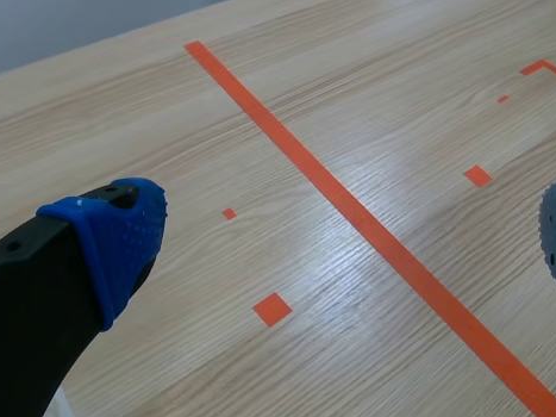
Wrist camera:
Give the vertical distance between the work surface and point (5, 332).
Point (5, 332) is 237 mm above the work surface.
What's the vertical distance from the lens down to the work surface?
The camera is 308 mm above the work surface.
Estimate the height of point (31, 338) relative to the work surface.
Relative to the work surface, the height of point (31, 338) is 232 mm.
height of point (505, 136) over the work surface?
Relative to the work surface, the height of point (505, 136) is 0 mm.
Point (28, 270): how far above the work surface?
Relative to the work surface, the height of point (28, 270) is 240 mm.
